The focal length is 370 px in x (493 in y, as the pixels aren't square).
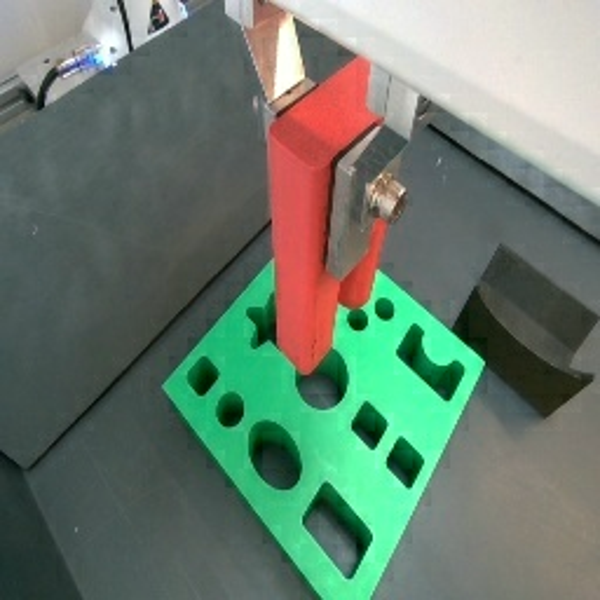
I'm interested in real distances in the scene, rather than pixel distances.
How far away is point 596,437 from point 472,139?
0.361m

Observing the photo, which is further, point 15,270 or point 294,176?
point 15,270

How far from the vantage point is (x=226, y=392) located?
355mm

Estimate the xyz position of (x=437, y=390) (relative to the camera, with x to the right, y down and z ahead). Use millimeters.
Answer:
(157, 72, 399)

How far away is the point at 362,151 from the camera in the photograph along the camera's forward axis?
11.0 centimetres

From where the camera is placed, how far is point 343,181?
110mm

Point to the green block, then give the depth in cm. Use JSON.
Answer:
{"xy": [237, 378], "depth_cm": 36.1}

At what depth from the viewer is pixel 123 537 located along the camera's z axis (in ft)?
1.133

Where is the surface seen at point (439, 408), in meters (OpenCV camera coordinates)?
(0.139, 0.076, 0.348)

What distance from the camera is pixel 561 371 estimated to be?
0.357 metres

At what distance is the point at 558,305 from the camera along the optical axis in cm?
42.3

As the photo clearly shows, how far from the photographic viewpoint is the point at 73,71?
2.199 ft

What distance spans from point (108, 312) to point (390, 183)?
1.212ft

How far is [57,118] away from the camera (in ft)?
1.150

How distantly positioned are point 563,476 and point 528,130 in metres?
0.414

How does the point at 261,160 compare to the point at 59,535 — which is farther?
the point at 261,160

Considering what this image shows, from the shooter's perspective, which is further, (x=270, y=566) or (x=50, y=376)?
(x=50, y=376)

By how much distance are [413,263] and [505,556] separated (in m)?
0.262
